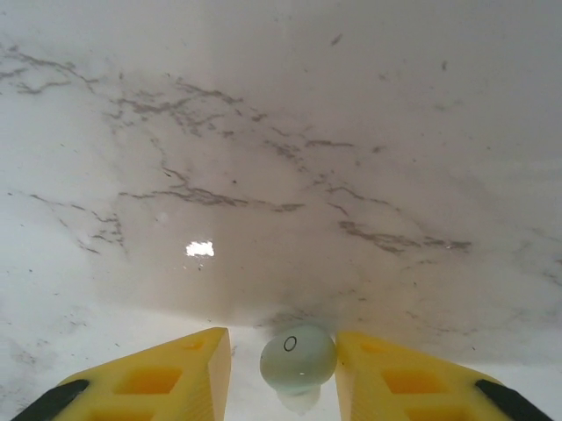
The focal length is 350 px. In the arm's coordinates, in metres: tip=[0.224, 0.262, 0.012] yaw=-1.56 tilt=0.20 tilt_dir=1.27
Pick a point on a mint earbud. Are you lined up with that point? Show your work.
Mint earbud: at (299, 358)
Going straight down, the gripper lands at: (282, 344)
Error right in the image ≈ 0.005 m
Error up in the image ≈ 0.002 m
Image right, in the arm's axes = (cos(yaw), sin(yaw)) = (cos(-1.56), sin(-1.56)) = (0.011, -1.000)
Image up, in the arm's axes = (-sin(yaw), cos(yaw)) = (1.000, 0.011)
Move = error right × image right + error up × image up = 0.005 × (0.011, -1.000) + 0.002 × (1.000, 0.011) = (0.002, -0.005) m
Goal = tip + move = (0.224, 0.262) + (0.002, -0.005) = (0.226, 0.257) m
Length of the move = √(0.002² + (-0.005)²) = 0.005 m
Lined up (within 0.02 m)? 0.005 < 0.02, so yes
